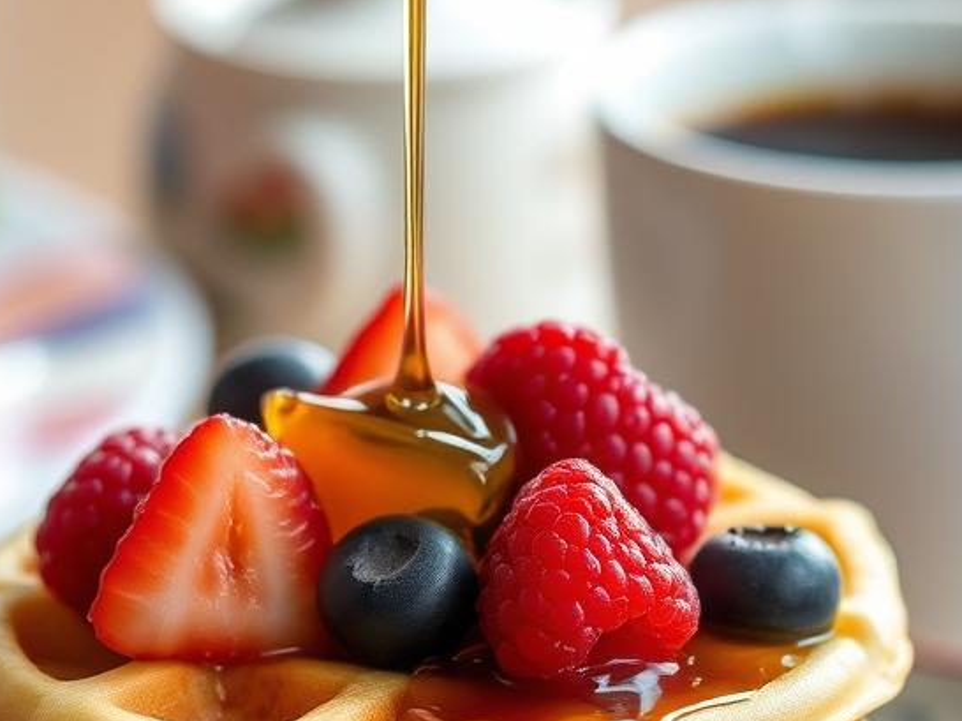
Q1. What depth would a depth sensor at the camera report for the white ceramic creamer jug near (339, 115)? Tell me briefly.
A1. That's 602 mm.

